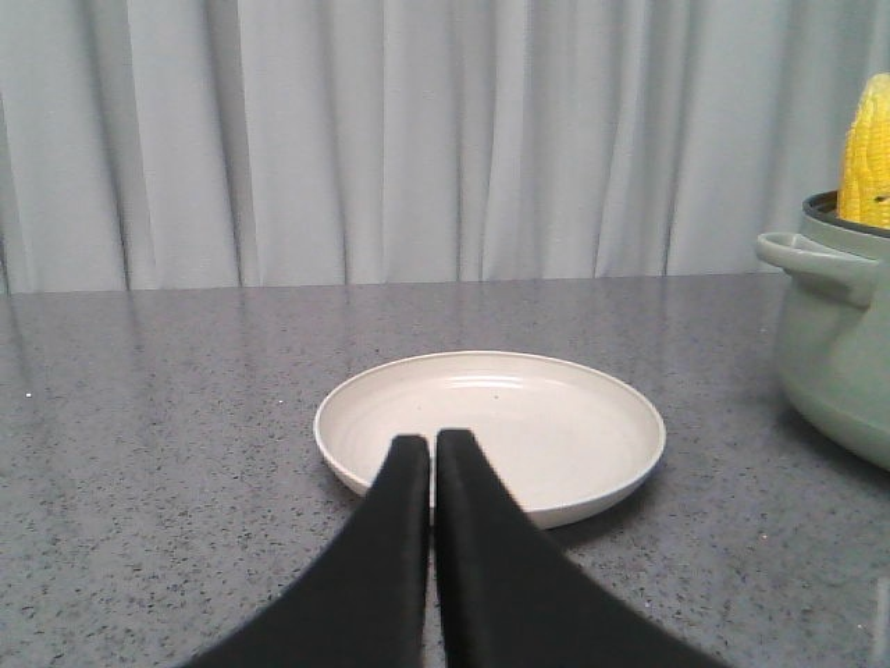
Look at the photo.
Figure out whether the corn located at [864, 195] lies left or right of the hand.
right
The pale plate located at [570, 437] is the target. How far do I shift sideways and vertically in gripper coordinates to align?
Go 3.5 in to the right and 6.0 in down.
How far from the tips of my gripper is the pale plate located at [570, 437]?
12.2 in, roughly.
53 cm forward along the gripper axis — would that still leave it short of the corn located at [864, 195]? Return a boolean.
False
